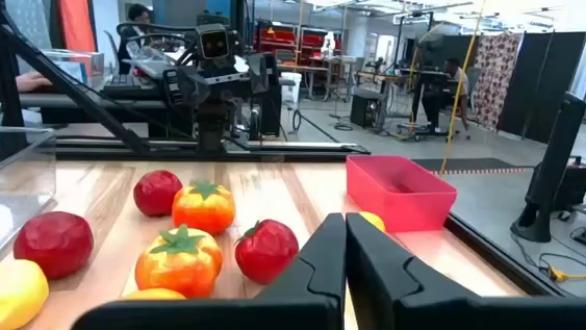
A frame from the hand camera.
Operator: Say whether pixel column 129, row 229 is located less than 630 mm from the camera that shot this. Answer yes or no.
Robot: yes
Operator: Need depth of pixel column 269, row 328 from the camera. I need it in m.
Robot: 0.04 m
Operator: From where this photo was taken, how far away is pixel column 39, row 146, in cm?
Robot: 49 cm
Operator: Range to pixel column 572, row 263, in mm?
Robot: 2038 mm
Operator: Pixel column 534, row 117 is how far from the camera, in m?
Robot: 4.81 m
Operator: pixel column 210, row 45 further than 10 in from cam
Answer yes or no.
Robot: yes
